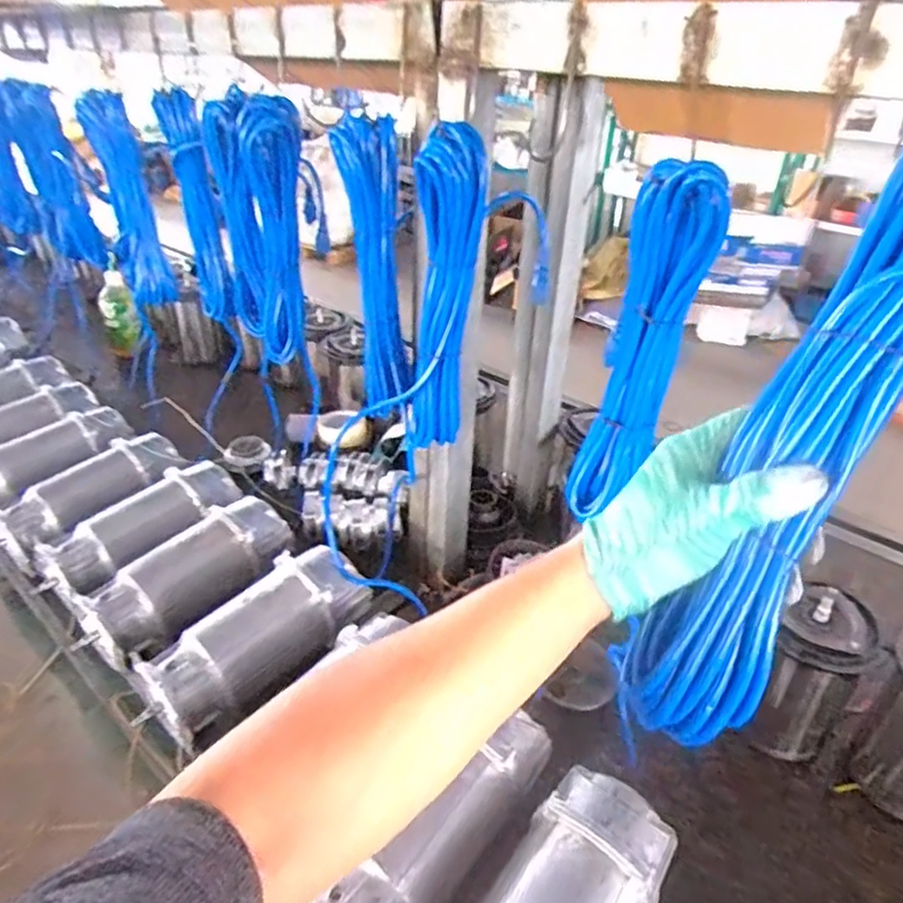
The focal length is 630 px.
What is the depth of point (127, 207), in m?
1.115
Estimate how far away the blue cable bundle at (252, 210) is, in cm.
95.2
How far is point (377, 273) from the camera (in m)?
0.755
